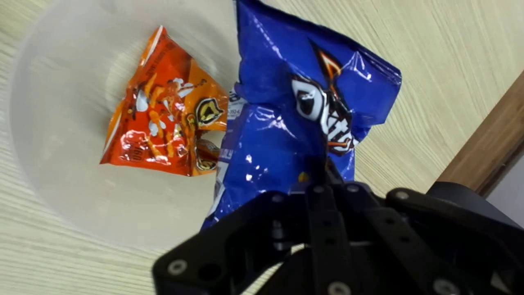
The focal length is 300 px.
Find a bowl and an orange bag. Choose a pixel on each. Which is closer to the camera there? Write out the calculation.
Bowl: at (61, 184), depth ≈ 26.4 cm
Orange bag: at (164, 119), depth ≈ 23.5 cm
Comparison: 23.5 < 26.4
Answer: orange bag
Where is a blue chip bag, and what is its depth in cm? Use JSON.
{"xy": [278, 135], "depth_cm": 15.5}
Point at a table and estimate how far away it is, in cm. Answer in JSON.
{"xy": [434, 82], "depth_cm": 44.9}
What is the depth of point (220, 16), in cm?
27.0
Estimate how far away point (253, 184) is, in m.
0.159
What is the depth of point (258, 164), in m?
0.157
